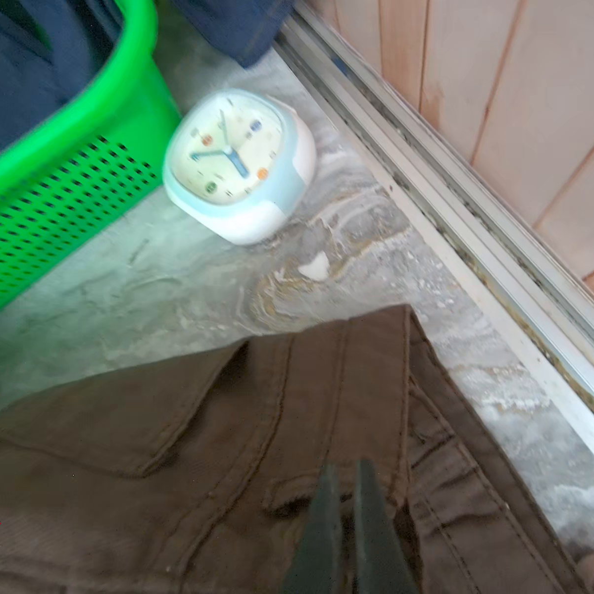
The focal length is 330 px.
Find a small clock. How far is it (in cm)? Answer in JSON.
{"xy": [242, 153], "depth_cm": 22.8}
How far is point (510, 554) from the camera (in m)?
0.153
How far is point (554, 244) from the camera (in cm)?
24.4
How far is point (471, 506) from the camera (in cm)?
16.3
